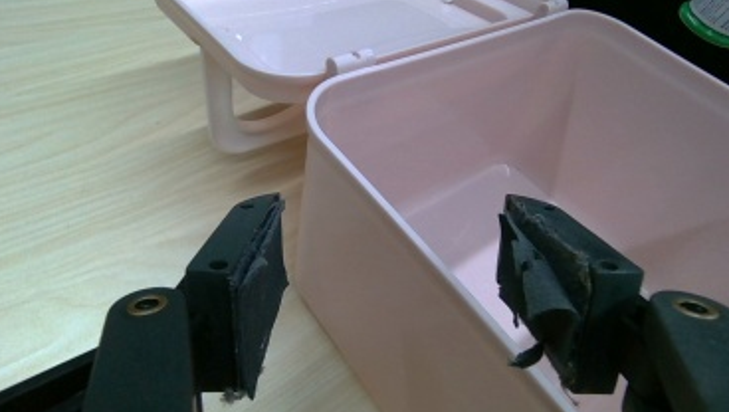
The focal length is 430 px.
Between the surface at (407, 274) and the surface at (579, 22), the lens is nearest to the surface at (407, 274).
The distance from the camera to the surface at (615, 34) is 258 millimetres.
Relative to the surface at (111, 141), the surface at (38, 44) is further back by 46 millimetres.
The surface at (236, 349) has a depth from the camera of 73 millimetres.
